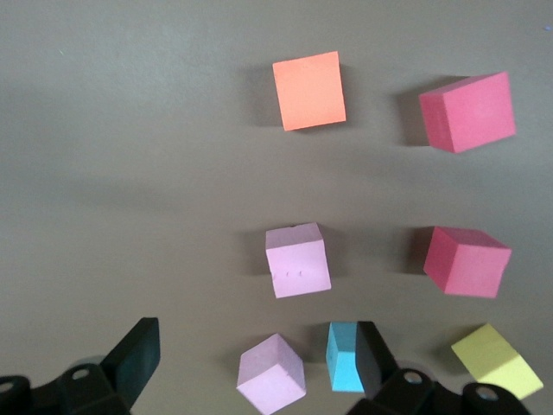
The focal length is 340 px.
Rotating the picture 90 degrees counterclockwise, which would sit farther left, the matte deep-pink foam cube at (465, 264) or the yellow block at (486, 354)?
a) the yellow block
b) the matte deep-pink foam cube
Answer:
b) the matte deep-pink foam cube
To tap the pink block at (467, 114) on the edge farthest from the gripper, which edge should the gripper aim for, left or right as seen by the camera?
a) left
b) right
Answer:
b) right
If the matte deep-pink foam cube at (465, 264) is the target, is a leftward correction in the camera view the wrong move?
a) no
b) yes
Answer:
b) yes
